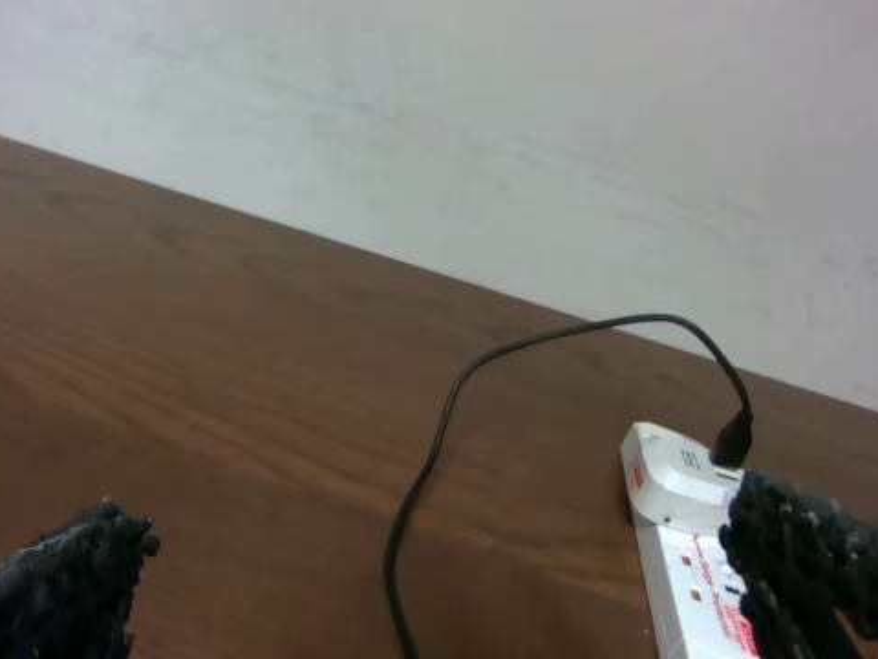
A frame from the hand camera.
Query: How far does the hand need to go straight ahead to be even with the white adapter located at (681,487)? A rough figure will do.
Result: Around 18 centimeters to go.
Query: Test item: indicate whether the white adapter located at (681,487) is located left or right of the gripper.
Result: Right, that's it.
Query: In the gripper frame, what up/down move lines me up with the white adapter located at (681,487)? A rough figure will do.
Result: Go 14 centimeters down.
